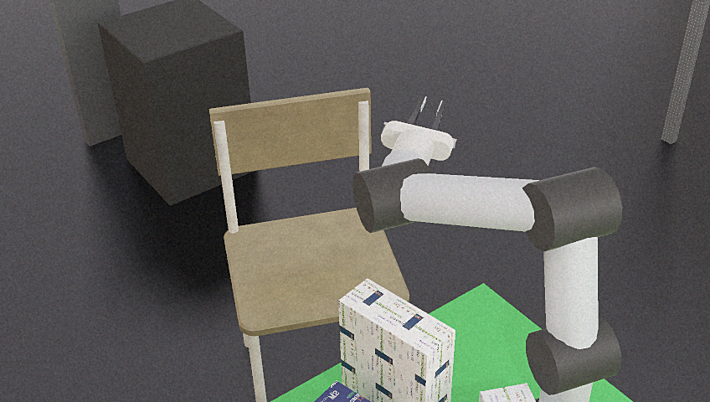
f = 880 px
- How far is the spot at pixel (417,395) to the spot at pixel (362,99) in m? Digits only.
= 1.22
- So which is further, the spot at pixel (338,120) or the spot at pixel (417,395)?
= spot at pixel (338,120)
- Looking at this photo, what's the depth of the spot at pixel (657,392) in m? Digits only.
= 2.55
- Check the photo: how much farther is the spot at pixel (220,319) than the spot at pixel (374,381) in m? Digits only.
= 1.56
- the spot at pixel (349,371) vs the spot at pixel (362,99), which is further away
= spot at pixel (362,99)
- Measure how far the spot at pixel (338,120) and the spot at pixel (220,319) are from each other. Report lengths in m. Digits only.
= 0.87
